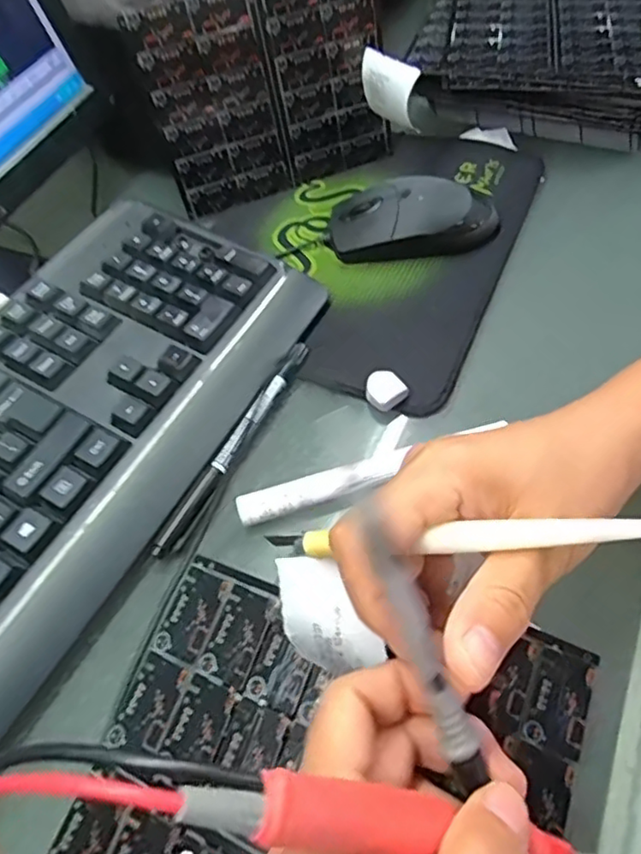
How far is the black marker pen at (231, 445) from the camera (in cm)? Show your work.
Edges: (301, 343), (158, 558)
Real span parallel to the image plane ~ 14.1 cm
Span in pixels = sqrt((301 - 158)**2 + (558 - 343)**2) = 258 px
Focal length ~ 630 px
Distance from the camera = focal length * real span / span in pixels = 630 * 14.1 / 258 = 34.4 cm
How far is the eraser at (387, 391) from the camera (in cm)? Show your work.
Edges: (369, 375), (398, 405)
Real span parallel to the image plane ~ 2.4 cm
Span in pixels = sqrt((398 - 369)**2 + (405 - 375)**2) = 42 px
Distance from the camera = focal length * real span / span in pixels = 630 * 2.4 / 42 = 36.0 cm
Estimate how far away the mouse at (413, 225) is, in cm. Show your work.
Edges: (326, 229), (498, 214)
Real span parallel to the image plane ~ 11.6 cm
Span in pixels = sqrt((498 - 326)**2 + (229 - 214)**2) = 173 px
Distance from the camera = focal length * real span / span in pixels = 630 * 11.6 / 173 = 42.2 cm
